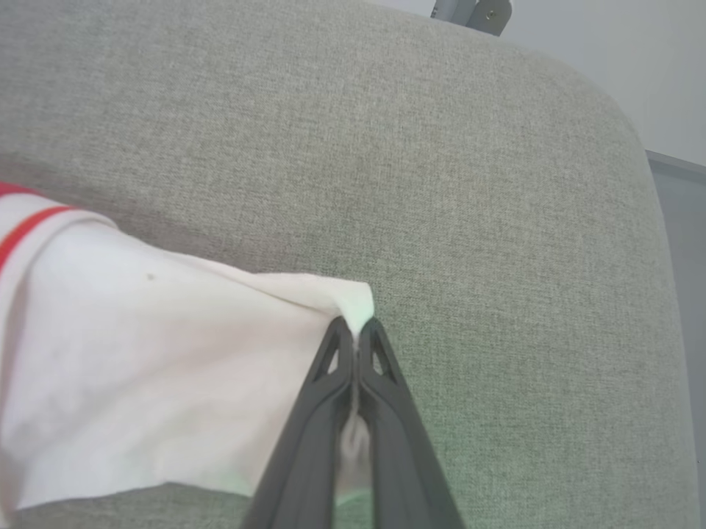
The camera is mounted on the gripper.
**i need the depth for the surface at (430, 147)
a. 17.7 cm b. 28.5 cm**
a

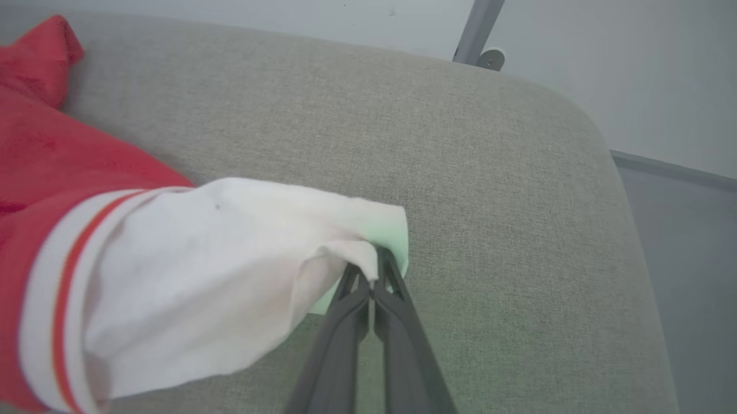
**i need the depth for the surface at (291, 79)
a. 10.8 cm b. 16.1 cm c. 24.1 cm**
c

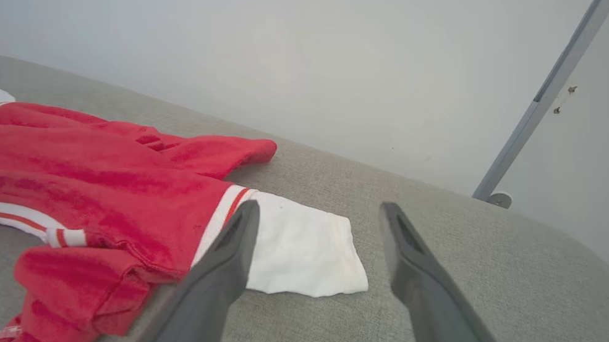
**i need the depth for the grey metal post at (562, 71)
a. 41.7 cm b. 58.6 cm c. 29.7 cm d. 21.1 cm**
a

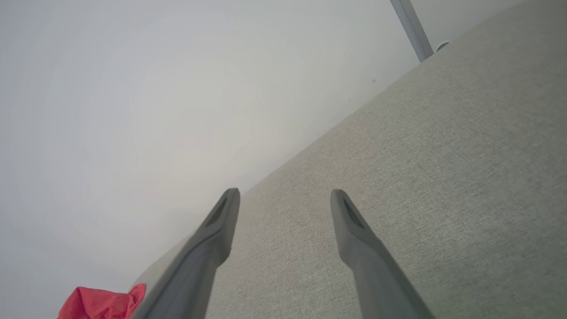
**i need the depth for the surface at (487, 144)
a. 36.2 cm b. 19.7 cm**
b

